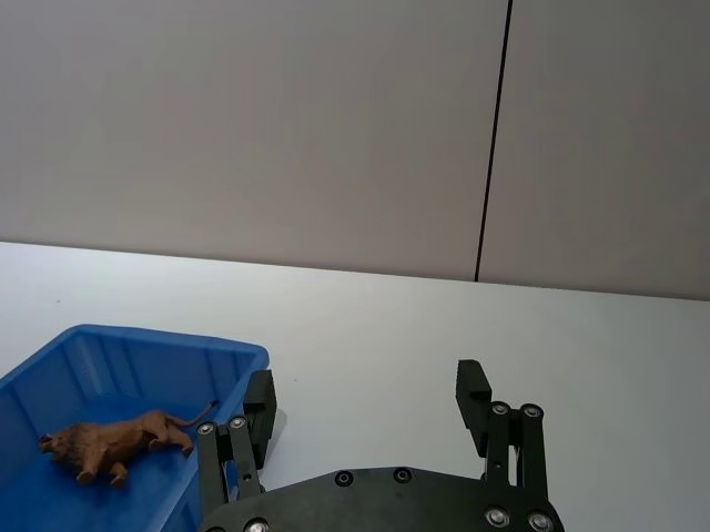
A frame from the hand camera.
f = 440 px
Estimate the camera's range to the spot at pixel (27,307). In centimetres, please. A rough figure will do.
Its depth is about 52 cm.
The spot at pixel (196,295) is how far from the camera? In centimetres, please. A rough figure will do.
54 cm from the camera.
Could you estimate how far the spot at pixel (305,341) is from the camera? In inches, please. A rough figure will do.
Close to 18 in.
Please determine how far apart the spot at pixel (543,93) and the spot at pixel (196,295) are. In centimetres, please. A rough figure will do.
Roughly 46 cm.
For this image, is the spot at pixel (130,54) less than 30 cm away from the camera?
Nope
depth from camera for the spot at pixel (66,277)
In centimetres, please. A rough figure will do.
The camera is 58 cm from the spot at pixel (66,277).
